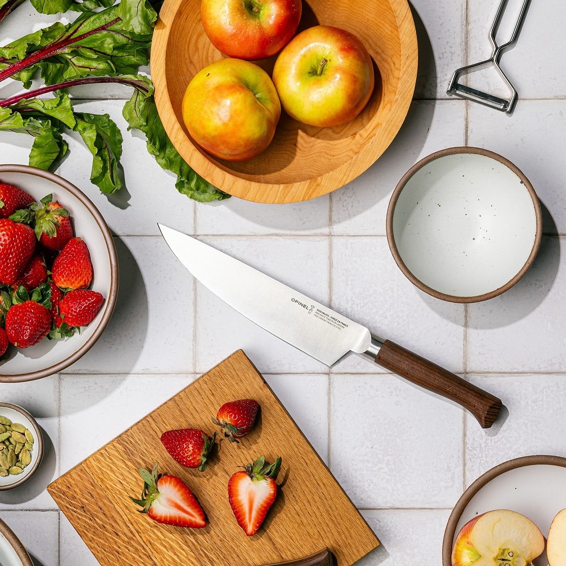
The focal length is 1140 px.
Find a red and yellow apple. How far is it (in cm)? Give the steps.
Position in the image: (324, 77)
Opposite edges: (306, 124), (341, 29)
Size in pixels = √((341 - 306)² + (124 - 29)²) = 101 px
Physical size ≈ 8.1 cm
Depth = focal length · physical size / size in pixels = 1140 · 8.1 / 101 = 91.4 cm
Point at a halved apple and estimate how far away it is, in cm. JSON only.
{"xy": [498, 555], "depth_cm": 94.2}
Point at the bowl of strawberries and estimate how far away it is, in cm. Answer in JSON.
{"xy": [8, 273], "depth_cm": 94.4}
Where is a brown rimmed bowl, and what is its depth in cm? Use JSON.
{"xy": [46, 348], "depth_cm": 97.7}
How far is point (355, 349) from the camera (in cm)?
98.1
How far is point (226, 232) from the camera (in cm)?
100.0
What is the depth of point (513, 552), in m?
0.940
